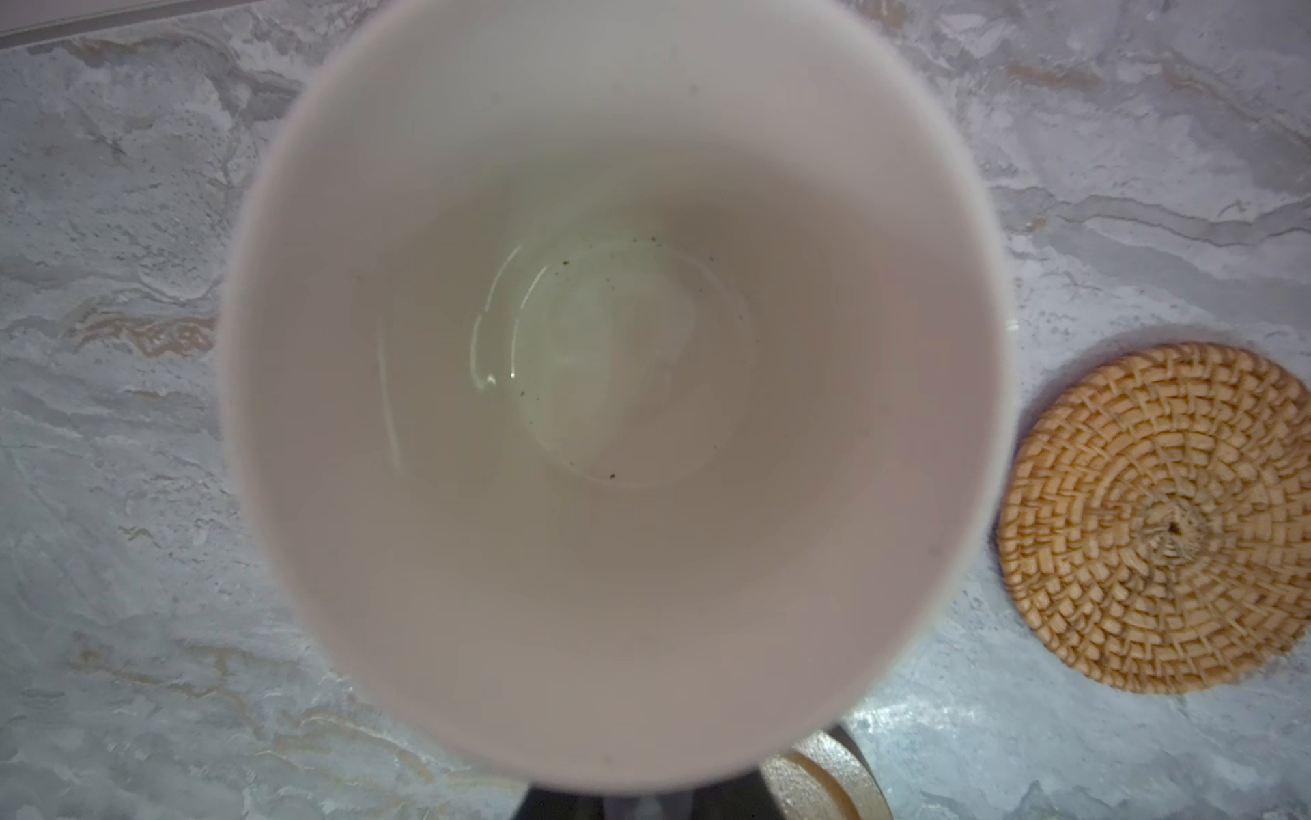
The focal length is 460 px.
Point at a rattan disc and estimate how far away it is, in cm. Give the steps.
Location: (1154, 525)
Opposite edges: (1154, 348), (1154, 691)
Size in pixels = 691 - 348 = 343 px
Real size ≈ 10.6 cm
Distance = focal length * real size / size in pixels = 460 * 10.6 / 343 = 14.2 cm
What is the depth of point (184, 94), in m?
0.153
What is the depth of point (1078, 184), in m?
0.146
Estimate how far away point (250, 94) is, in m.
0.153
